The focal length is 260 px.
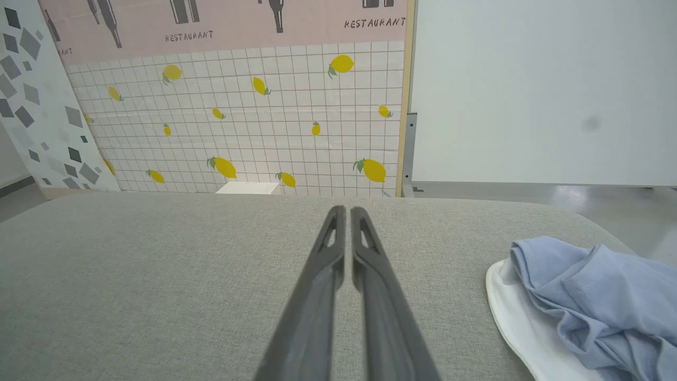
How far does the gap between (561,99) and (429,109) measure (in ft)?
1.48

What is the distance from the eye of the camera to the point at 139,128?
1023 mm

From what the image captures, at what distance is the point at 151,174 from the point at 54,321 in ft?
3.44

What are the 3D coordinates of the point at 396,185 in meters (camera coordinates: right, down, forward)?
(0.212, -0.015, 0.962)

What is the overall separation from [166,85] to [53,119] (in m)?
0.63

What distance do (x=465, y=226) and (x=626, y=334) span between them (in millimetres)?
194

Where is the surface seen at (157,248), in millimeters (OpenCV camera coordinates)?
(-243, 79, 346)

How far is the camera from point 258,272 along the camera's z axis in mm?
299

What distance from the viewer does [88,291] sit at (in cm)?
28.3

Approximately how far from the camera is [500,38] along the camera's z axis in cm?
84.3

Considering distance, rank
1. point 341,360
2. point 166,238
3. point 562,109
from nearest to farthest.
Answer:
point 341,360, point 166,238, point 562,109

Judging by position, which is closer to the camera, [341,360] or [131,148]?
[341,360]

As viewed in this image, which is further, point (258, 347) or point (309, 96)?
point (309, 96)

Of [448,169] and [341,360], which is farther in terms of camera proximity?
[448,169]

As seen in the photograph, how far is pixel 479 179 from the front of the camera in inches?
42.59

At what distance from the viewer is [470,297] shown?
10.23 inches

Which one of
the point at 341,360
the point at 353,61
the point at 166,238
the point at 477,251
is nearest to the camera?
the point at 341,360

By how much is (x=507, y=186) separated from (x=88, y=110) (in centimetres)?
174.1

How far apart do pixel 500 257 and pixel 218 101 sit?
953mm

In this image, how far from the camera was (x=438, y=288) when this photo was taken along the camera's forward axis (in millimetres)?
269

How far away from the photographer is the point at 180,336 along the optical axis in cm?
23.4

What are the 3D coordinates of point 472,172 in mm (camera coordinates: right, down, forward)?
(544, -69, 1071)

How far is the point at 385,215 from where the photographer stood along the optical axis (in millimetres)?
405
